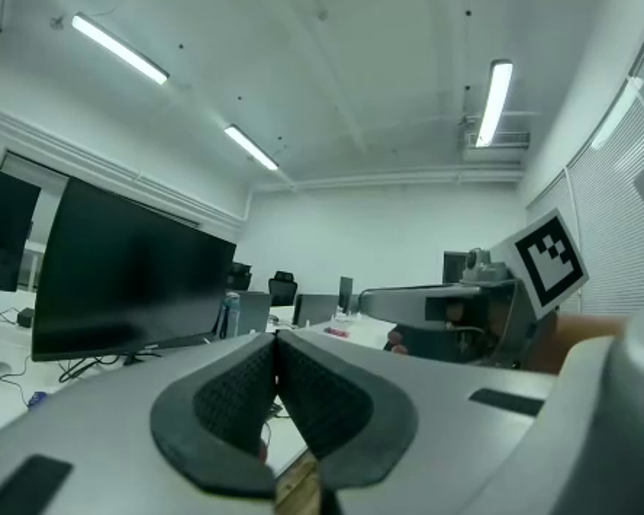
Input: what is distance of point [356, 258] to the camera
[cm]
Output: approx. 369.2 centimeters
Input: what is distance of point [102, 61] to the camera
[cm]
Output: approx. 122.4 centimeters
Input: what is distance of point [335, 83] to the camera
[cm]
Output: approx. 216.9 centimeters
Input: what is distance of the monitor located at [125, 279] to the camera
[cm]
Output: approx. 37.3 centimeters
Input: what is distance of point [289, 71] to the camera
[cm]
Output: approx. 208.6 centimeters
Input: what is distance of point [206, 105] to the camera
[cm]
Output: approx. 247.4 centimeters
